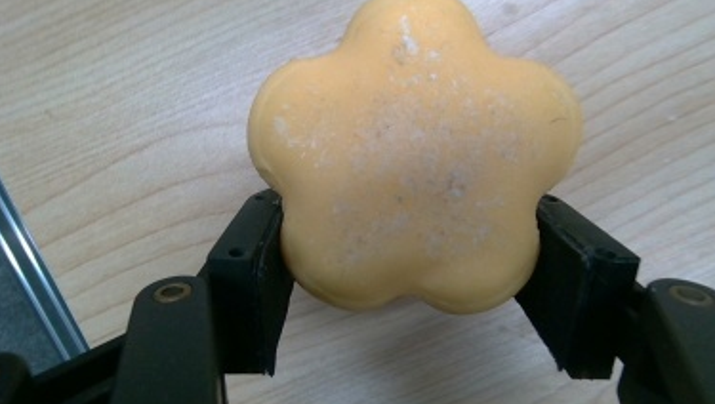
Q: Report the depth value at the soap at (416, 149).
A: 7 centimeters
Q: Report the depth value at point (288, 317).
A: 13 centimeters
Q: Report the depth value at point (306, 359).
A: 13 centimeters
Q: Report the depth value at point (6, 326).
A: 89 centimeters
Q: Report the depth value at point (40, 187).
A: 13 centimeters
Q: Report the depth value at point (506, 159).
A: 7 centimeters
